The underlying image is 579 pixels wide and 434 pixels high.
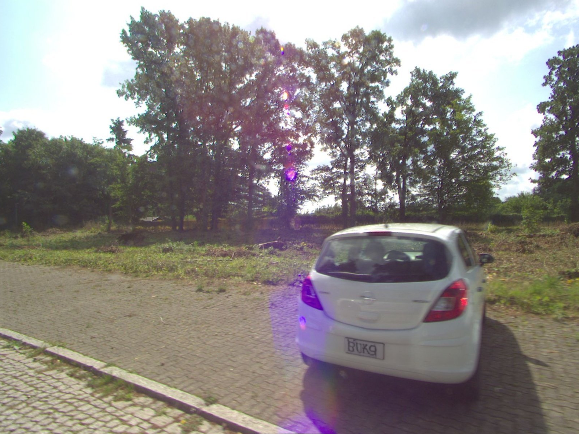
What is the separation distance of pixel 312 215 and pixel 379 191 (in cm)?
1167

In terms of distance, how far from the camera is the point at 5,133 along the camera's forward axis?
210 ft

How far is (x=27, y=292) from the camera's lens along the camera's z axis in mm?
8302

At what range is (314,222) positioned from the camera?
5310cm

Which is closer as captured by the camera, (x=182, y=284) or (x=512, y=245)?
(x=182, y=284)

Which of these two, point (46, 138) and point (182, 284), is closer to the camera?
point (182, 284)

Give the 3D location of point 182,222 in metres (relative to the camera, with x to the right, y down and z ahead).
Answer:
(-14.85, 0.80, 49.41)

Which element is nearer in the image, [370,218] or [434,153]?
[434,153]

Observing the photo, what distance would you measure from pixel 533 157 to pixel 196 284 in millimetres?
55167

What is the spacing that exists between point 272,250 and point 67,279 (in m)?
9.67

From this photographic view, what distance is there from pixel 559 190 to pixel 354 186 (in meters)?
25.8

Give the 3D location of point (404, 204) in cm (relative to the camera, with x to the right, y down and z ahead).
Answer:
(1462, -146, 4496)

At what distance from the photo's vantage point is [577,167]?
42797 mm

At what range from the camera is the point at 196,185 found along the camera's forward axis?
4913cm

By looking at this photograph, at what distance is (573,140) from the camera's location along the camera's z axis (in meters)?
42.5

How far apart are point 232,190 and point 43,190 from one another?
3903cm

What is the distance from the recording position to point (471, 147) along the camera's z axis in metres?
42.9

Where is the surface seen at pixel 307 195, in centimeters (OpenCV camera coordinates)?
(234, -263, 4579)

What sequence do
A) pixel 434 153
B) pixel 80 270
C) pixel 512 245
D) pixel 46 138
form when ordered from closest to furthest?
pixel 80 270, pixel 512 245, pixel 434 153, pixel 46 138

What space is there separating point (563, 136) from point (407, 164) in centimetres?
1875

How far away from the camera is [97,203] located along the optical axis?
6873 centimetres

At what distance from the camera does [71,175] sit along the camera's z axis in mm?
59299

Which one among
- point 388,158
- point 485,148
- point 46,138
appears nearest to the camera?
point 485,148
